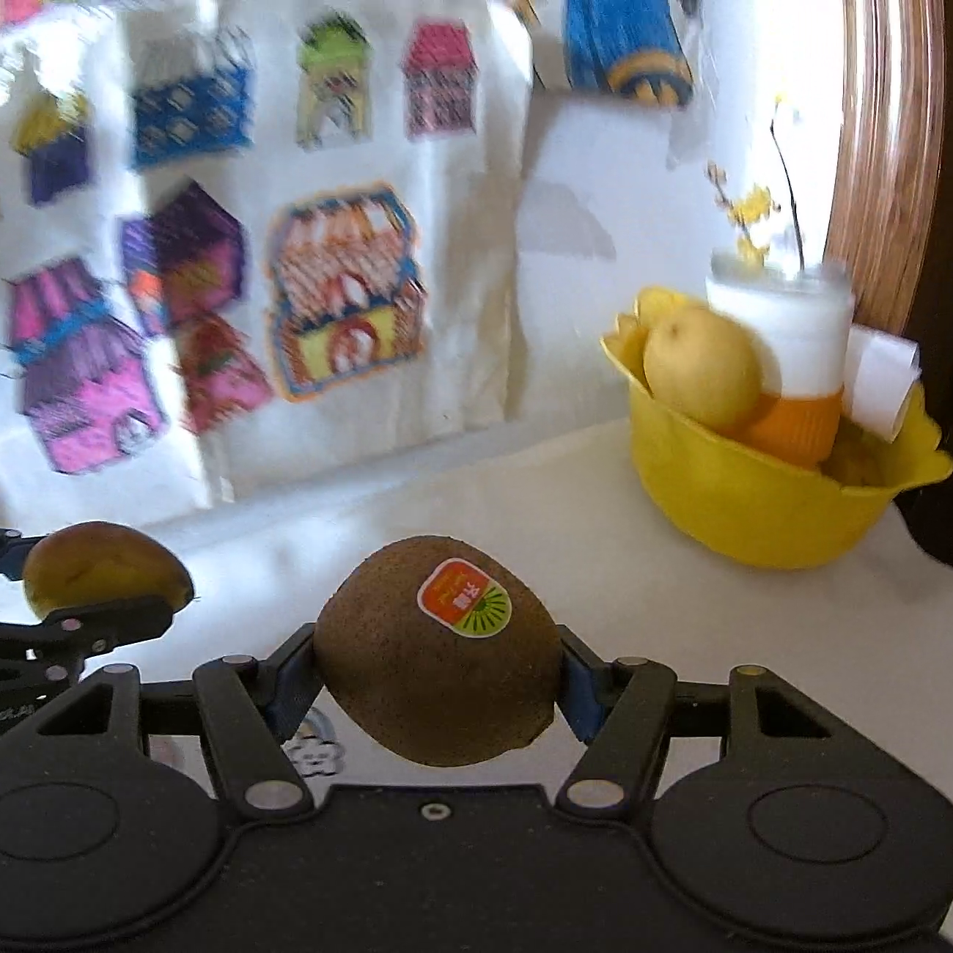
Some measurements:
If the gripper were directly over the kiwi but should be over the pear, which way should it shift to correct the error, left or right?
right
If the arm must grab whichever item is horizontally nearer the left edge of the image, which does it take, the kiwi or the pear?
the kiwi
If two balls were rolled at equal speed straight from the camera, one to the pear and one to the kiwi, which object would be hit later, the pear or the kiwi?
the pear
